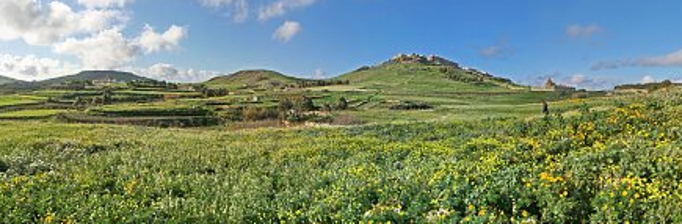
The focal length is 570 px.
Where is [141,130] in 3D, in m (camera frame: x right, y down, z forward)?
(-13.82, 1.45, 37.76)

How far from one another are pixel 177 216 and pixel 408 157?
7377 millimetres

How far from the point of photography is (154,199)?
12291mm

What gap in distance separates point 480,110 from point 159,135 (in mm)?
37677

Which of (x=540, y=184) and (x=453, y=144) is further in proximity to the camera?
(x=453, y=144)

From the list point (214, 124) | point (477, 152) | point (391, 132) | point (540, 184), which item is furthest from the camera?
point (214, 124)

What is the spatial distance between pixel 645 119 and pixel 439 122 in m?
13.1

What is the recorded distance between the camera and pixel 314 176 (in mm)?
13844

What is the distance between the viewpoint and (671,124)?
55.6 ft

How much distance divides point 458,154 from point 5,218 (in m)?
10.5

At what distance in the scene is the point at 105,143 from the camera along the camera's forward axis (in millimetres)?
25826

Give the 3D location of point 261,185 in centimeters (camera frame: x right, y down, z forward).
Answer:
(-188, 167, 1301)

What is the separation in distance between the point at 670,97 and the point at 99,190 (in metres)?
21.7

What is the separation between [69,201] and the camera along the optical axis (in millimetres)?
10917

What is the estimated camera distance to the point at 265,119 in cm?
7123

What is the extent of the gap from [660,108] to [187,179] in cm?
1520

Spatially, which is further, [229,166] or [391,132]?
[391,132]

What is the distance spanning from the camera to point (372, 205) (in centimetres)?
956

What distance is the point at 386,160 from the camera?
1556cm

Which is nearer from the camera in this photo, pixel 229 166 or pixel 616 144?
pixel 616 144

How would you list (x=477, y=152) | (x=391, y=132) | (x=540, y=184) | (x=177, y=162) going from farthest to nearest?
(x=391, y=132)
(x=177, y=162)
(x=477, y=152)
(x=540, y=184)

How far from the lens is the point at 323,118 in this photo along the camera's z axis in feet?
212

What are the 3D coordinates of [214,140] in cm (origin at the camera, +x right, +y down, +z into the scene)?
(-668, 152, 2920)
